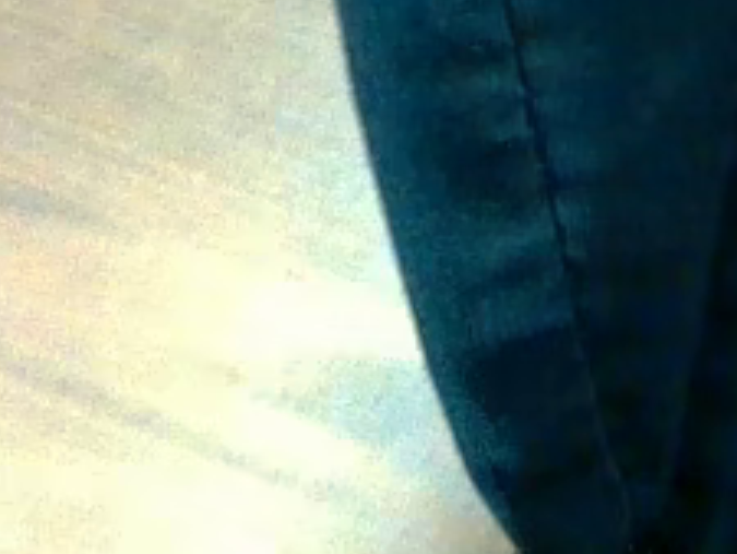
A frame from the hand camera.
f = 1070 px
Need depth of the surface at (x=335, y=191) from the camera. Tell me briefly. -> The depth at the surface at (x=335, y=191) is 0.232m.
Work out whether the surface at (x=276, y=421) or the surface at (x=113, y=493) is the more distant one. Use a full sentence. -> Comparing the surface at (x=113, y=493) and the surface at (x=276, y=421), the more distant object is the surface at (x=113, y=493).
Tell me how far into the scene the surface at (x=211, y=149) sits, measured from the camera. Use a full sentence. -> Looking through the camera, the surface at (x=211, y=149) is about 0.238m away.
Please compute the straight-line distance between the surface at (x=276, y=421) and the surface at (x=60, y=57). Use a full sentence. -> Measured point to point, the surface at (x=276, y=421) and the surface at (x=60, y=57) are 0.105m apart.
camera to the surface at (x=60, y=57) distance pls
Tell me briefly. -> Measured from the camera, the surface at (x=60, y=57) is 0.240m away.
